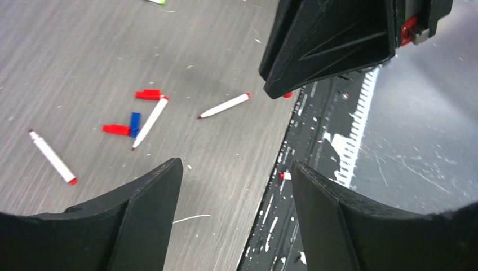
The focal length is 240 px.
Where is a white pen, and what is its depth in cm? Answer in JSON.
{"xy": [47, 151], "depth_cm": 30.1}
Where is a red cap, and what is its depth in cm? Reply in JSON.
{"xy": [150, 94], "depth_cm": 33.6}
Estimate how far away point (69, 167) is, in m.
0.307
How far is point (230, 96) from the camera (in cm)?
37.5
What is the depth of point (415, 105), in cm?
45.6
